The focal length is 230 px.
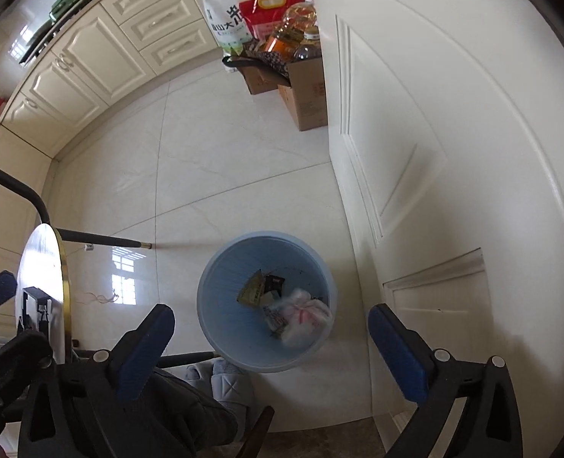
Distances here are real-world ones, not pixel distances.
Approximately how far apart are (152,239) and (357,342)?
0.786 meters

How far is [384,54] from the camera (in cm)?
15.9

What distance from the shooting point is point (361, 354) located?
55.7 cm

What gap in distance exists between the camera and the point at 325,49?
12.94 inches

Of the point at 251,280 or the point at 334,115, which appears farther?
the point at 251,280

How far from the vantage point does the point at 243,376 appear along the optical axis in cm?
56.8

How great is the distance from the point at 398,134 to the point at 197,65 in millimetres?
1381

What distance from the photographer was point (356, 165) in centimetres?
41.2

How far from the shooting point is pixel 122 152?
100.4 cm

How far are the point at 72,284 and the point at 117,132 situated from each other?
3.050ft

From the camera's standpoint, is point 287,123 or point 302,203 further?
point 287,123

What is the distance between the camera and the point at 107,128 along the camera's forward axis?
1.138 metres

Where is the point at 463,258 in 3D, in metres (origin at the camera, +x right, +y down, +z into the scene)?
(0.137, 0.020, 0.136)

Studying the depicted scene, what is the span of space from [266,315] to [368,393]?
38.4cm

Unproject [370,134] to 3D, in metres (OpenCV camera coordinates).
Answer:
(0.124, -0.131, 0.291)

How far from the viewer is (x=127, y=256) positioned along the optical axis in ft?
2.618

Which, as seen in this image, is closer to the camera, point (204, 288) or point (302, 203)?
point (204, 288)
